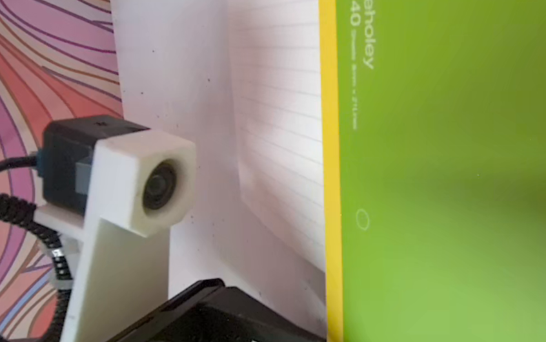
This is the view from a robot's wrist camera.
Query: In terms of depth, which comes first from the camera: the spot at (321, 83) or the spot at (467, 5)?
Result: spot at (467, 5)
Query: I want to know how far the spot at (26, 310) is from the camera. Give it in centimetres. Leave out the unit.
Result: 73.9
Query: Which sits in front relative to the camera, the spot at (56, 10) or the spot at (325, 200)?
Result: spot at (325, 200)
